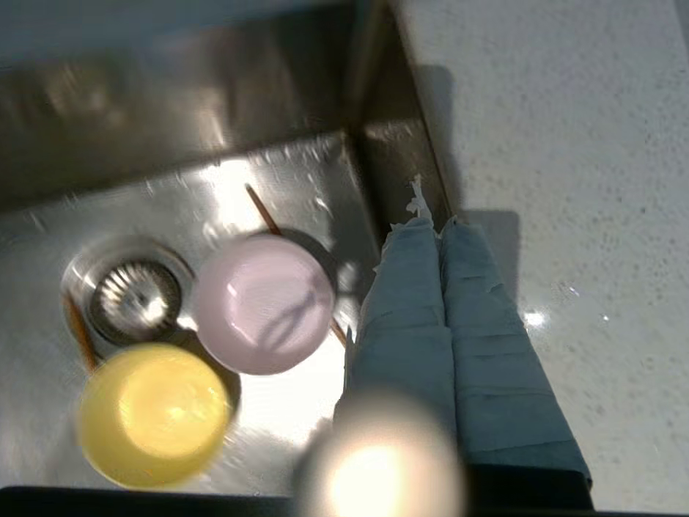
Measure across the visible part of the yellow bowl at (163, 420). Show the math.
Real span ≈ 11.6 cm
Edge pixels: (83, 397), (223, 438)
Apparent span = sqrt((223 - 83)^2 + (438 - 397)^2) = 146 px
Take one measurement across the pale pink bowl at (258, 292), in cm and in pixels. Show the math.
Real span ≈ 12.2 cm
Edge pixels: (243, 240), (283, 371)
Apparent span = sqrt((283 - 243)^2 + (371 - 240)^2) = 137 px
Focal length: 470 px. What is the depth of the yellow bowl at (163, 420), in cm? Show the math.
Depth = focal length * real span / apparent span = 470 * 11.6 / 146 = 37.3 cm
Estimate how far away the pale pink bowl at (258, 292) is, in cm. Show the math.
Depth = focal length * real span / apparent span = 470 * 12.2 / 137 = 41.9 cm
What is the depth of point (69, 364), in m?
0.414
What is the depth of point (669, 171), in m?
0.273
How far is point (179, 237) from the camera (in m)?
0.432
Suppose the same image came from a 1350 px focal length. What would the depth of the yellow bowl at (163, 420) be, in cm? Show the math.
Depth = focal length * real span / apparent span = 1350 * 11.6 / 146 = 107.3 cm
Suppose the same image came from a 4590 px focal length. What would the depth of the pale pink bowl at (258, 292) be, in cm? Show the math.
Depth = focal length * real span / apparent span = 4590 * 12.2 / 137 = 408.7 cm
